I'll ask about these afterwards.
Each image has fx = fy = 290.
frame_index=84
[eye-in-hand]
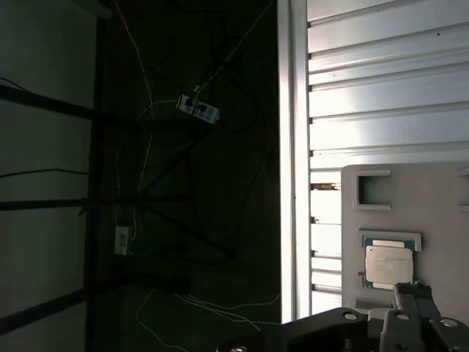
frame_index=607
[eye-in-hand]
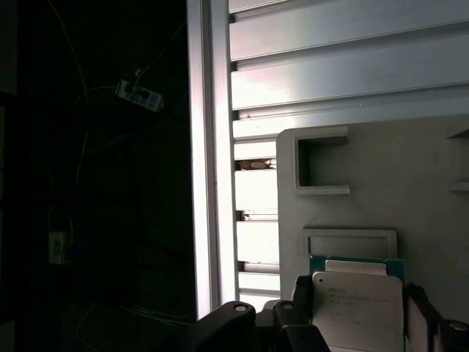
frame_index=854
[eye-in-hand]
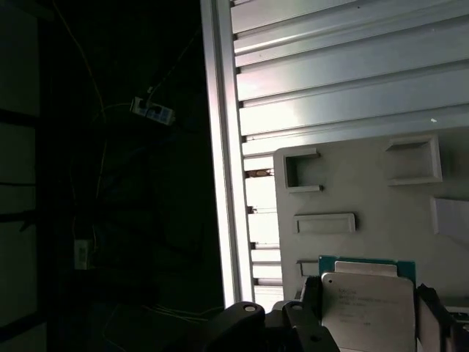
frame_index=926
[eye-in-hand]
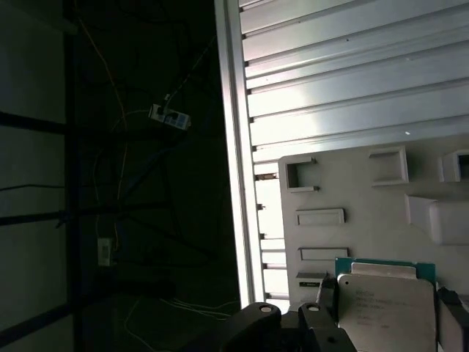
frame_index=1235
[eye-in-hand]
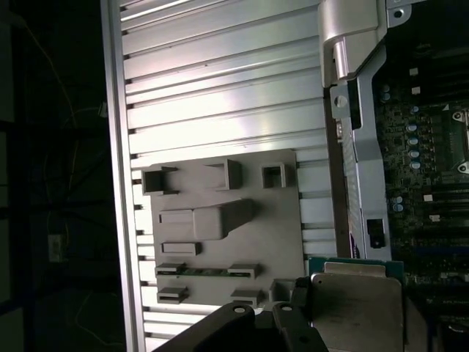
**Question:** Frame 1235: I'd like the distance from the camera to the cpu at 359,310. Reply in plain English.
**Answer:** From where the picture was taken, the cpu at 359,310 is about 149 millimetres away.

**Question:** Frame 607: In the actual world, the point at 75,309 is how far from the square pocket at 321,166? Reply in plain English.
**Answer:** The square pocket at 321,166 lies at a distance from the point at 75,309 of about 1564 millimetres.

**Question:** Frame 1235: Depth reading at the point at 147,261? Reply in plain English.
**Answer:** The distance between the lens and the point at 147,261 is 439 millimetres.

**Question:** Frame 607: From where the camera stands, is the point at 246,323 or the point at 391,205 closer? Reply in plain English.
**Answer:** Checking the point at 246,323 against the point at 391,205, the one with less depth is the point at 246,323.

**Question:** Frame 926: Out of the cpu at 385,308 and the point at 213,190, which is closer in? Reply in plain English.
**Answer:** Of the cpu at 385,308 and the point at 213,190, the shallower in depth is the cpu at 385,308.

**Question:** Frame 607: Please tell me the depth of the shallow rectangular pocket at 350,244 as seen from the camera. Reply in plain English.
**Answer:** The distance between the lens and the shallow rectangular pocket at 350,244 is 186 millimetres.

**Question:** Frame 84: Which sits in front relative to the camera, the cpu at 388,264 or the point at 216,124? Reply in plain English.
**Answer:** Of the cpu at 388,264 and the point at 216,124, nearest the camera position is the cpu at 388,264.

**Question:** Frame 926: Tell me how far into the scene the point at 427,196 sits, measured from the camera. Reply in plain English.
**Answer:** The range from the camera to the point at 427,196 is 310 millimetres.

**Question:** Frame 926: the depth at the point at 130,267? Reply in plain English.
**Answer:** The point at 130,267 is at a depth of 1349 millimetres.

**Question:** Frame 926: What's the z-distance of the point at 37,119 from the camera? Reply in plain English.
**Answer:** The point at 37,119 has a depth from the camera of 1309 millimetres.

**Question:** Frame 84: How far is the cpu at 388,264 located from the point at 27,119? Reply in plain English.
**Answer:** The distance from the cpu at 388,264 to the point at 27,119 is 1546 millimetres.

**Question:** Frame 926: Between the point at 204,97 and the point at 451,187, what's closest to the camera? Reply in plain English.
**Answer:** Looking at the point at 204,97 and the point at 451,187, what sits nearer the lens is the point at 451,187.

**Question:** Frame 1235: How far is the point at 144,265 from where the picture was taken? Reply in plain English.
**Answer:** The point at 144,265 sits 439 millimetres from the camera.

